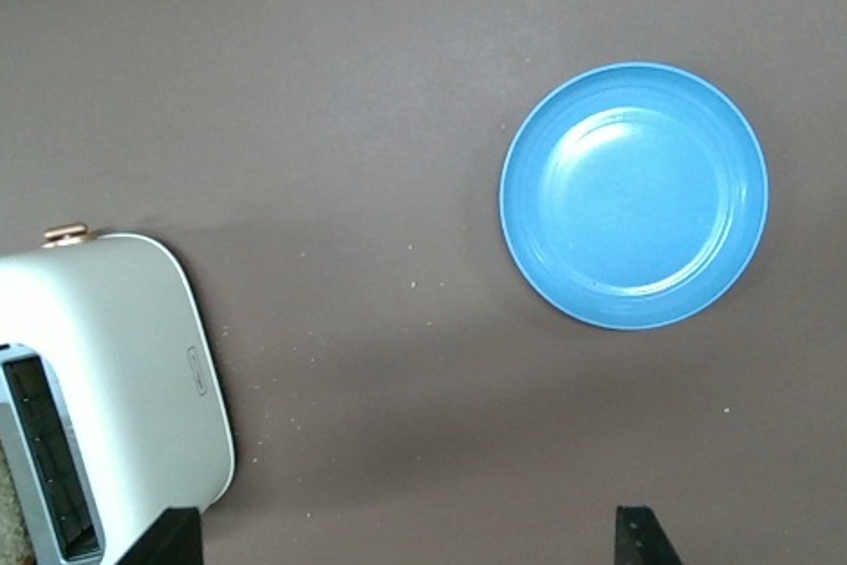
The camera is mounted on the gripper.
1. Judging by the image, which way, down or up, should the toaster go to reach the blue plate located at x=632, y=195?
up
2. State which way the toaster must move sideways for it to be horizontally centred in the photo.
right
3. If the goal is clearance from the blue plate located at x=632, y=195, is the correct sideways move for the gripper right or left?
left
